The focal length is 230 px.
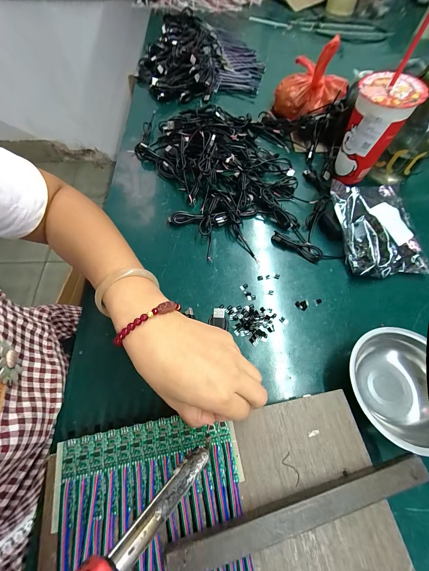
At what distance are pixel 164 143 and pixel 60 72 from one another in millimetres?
1090

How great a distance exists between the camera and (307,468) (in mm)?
210

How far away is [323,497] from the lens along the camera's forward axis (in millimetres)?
187

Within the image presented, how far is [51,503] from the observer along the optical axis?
0.19 meters

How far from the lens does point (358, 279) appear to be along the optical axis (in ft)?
1.18

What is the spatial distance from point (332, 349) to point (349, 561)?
0.20 meters

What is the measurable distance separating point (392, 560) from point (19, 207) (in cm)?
45.8

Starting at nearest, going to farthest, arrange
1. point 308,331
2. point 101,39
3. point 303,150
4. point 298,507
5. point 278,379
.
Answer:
point 298,507 < point 278,379 < point 308,331 < point 303,150 < point 101,39

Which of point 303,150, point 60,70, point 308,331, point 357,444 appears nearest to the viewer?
point 357,444

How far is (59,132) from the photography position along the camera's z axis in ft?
4.39

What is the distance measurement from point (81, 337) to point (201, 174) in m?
0.31

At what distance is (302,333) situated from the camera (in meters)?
0.31

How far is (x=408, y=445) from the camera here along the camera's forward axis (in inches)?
8.54

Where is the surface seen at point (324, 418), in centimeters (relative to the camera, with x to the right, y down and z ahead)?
(11.4, 13.9, 23.1)

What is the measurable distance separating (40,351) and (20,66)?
4.887ft

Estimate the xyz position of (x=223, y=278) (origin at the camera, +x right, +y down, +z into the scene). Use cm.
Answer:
(1.4, -0.8, 34.4)

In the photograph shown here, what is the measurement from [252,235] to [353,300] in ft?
0.60

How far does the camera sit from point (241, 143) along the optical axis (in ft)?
1.56

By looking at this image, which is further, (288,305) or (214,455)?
(288,305)

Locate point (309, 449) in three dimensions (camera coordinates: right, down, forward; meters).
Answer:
(0.094, 0.163, 0.217)

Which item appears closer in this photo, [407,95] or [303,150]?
[407,95]

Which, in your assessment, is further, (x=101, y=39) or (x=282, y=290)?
(x=101, y=39)

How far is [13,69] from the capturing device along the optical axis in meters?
1.09
